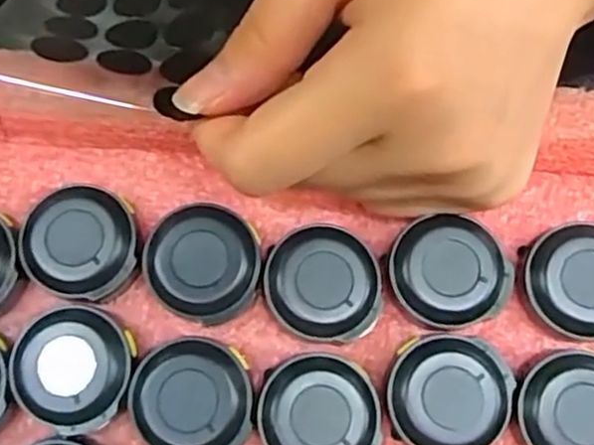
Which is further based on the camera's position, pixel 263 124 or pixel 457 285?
pixel 457 285

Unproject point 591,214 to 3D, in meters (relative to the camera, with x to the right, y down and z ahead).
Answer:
(0.079, -0.002, 0.195)

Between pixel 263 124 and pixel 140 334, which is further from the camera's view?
pixel 140 334

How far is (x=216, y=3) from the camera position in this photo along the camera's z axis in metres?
0.187

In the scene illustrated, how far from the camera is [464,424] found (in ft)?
0.554

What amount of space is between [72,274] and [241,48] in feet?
0.230

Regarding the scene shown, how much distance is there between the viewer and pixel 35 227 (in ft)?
0.582

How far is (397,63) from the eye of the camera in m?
0.134

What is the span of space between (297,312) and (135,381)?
0.140ft

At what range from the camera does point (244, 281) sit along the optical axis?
17.7 cm

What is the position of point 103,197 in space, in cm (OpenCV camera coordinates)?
(-5.0, -0.7, 18.1)

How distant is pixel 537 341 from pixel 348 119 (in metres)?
0.086

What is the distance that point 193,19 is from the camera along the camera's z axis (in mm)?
187

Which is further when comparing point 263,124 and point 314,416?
point 314,416

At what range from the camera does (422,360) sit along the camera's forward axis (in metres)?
0.173

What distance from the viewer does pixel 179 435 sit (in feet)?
0.553

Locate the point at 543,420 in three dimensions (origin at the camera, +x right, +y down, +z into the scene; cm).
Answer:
(5.8, 4.7, 17.1)

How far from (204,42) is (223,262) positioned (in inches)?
2.26

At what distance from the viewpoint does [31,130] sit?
0.189 metres

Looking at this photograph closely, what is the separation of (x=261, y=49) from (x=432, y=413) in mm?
93

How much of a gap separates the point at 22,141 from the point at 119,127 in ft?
0.095
